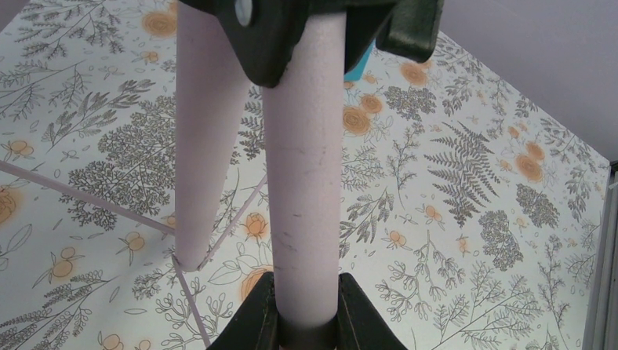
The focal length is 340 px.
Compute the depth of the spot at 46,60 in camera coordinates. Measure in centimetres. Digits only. 30.0
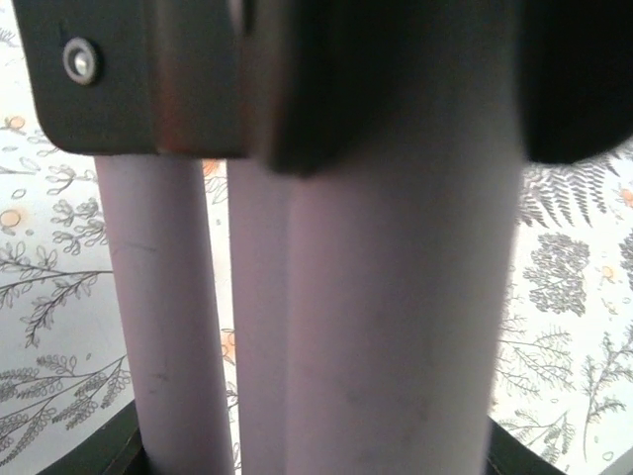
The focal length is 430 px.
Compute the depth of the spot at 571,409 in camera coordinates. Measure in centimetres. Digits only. 27.1
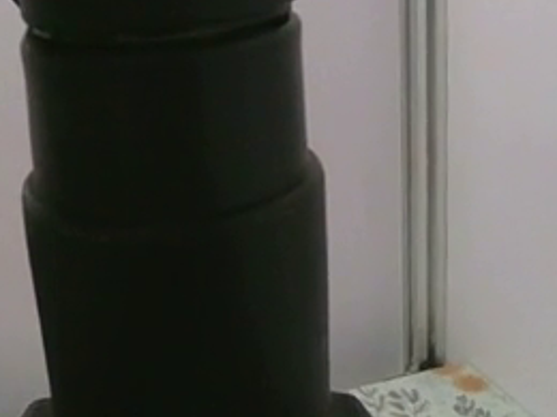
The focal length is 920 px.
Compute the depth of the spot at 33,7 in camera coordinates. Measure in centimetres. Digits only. 7.0
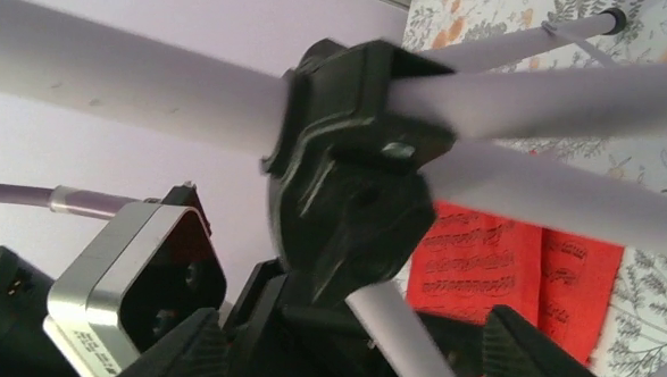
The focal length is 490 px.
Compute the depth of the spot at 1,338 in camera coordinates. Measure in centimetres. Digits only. 18.4
